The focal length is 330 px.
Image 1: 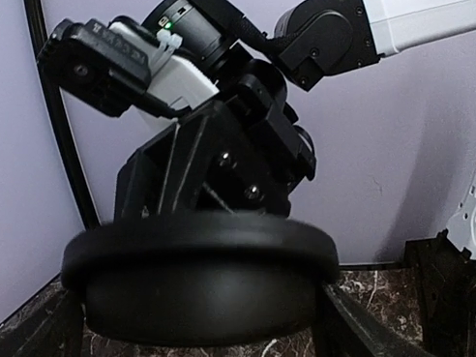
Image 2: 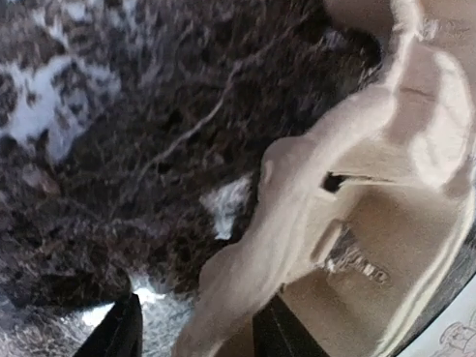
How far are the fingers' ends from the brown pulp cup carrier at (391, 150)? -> 7 centimeters
